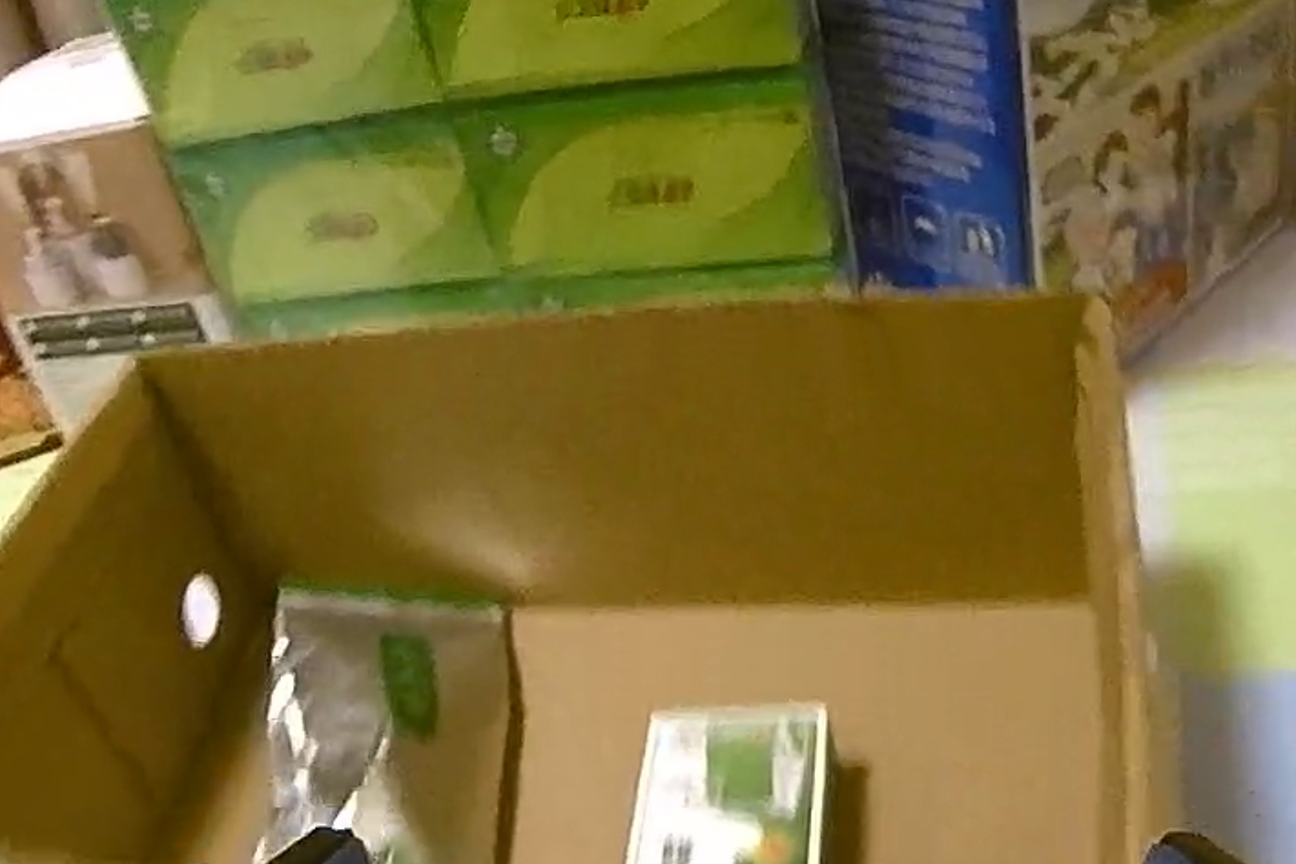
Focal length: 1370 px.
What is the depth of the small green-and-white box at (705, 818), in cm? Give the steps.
Real span ~ 6.0 cm
Opposite edges: (631, 817), (825, 821)
Apparent span = sqrt((825 - 631)**2 + (821 - 817)**2) = 194 px
Distance from the camera = focal length * real span / apparent span = 1370 * 6.0 / 194 = 42.4 cm
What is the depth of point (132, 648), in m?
0.450
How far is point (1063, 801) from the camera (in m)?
0.418
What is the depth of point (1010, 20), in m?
0.439
